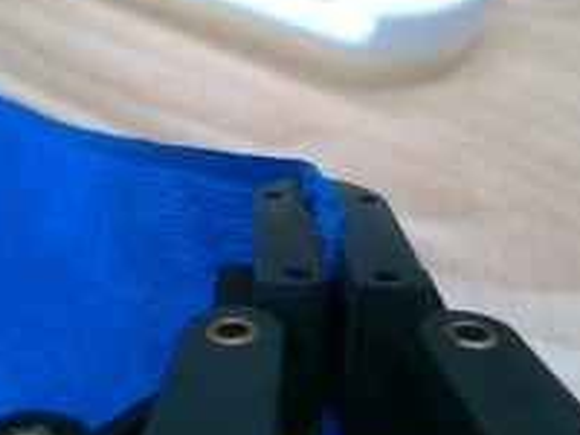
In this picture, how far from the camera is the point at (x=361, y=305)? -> 7.7 centimeters
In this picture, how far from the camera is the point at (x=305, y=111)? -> 18.8 centimeters
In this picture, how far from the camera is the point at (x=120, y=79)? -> 19.9 centimeters
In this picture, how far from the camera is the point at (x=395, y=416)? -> 8.0 centimeters
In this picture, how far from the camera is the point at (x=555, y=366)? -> 13.8 centimeters
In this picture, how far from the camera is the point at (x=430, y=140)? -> 18.0 centimeters
